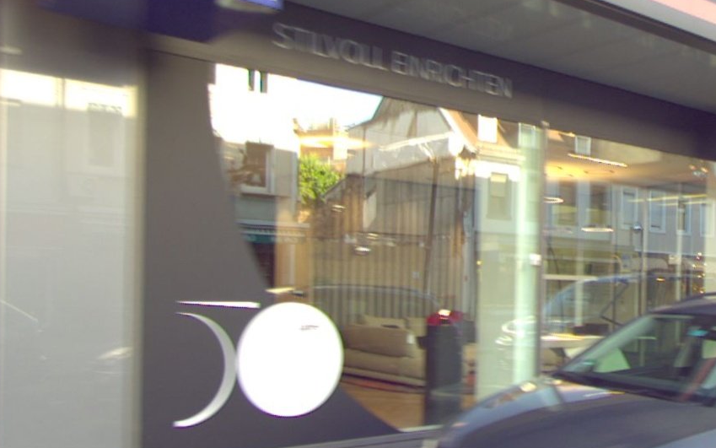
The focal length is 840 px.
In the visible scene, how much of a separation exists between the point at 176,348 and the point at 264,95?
7.85ft

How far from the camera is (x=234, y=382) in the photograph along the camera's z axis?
20.4ft

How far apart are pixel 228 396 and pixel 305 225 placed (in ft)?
22.2

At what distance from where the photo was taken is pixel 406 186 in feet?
44.2

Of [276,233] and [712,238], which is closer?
[712,238]

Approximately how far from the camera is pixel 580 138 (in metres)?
9.43

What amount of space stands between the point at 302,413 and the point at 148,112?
238 cm

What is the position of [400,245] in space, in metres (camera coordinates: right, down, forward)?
(0.68, 0.32, 13.42)

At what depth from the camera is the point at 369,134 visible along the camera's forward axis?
980cm

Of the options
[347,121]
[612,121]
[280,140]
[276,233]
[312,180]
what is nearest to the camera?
[612,121]

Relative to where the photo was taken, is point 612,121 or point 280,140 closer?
point 612,121

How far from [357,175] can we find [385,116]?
4.37 metres

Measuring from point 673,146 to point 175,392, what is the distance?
19.7 ft

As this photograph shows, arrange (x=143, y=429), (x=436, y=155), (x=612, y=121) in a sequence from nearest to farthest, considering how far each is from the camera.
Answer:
(x=143, y=429), (x=612, y=121), (x=436, y=155)

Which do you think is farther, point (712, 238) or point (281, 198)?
point (281, 198)

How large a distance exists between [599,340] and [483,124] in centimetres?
415

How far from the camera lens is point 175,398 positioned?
6060 millimetres

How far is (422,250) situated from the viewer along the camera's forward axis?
13.7 metres

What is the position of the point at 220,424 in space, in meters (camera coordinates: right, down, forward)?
(-0.98, 1.40, 6.19)

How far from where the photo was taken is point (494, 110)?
25.2 feet

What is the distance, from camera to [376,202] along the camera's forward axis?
43.5 feet

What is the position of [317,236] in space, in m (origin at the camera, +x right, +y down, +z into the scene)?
(-0.58, 0.18, 12.63)

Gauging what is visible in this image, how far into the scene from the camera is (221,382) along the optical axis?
20.4ft
